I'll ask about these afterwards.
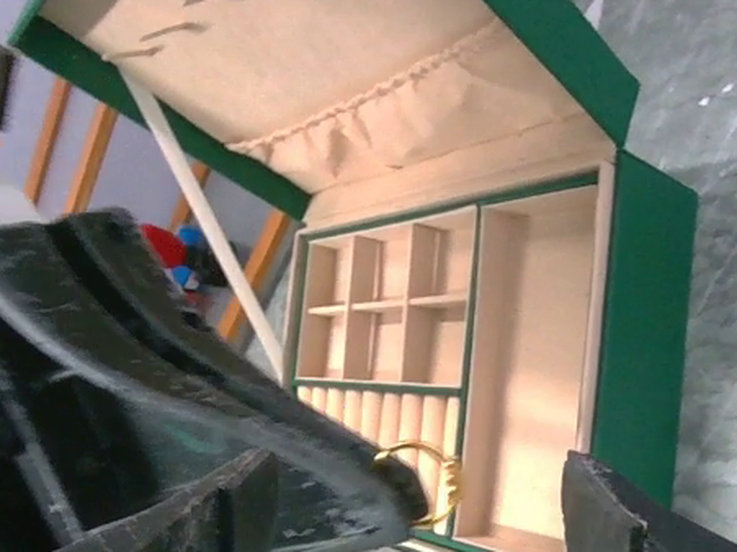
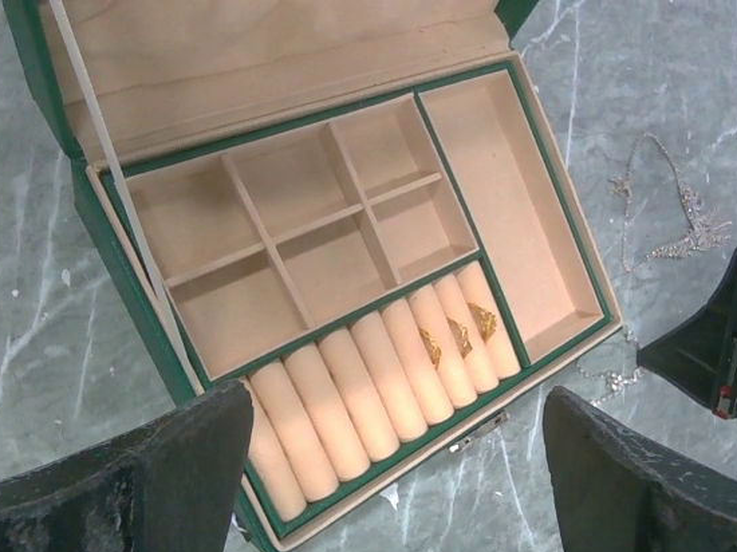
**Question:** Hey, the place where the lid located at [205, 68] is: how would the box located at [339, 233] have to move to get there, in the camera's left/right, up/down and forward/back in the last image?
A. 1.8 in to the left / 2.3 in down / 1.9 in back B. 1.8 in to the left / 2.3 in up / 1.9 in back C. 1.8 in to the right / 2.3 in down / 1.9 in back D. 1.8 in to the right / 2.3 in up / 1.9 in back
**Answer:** B

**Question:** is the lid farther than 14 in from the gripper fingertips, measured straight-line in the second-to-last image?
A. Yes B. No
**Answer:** B

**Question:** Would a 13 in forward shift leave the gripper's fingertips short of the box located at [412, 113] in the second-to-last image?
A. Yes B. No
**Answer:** B

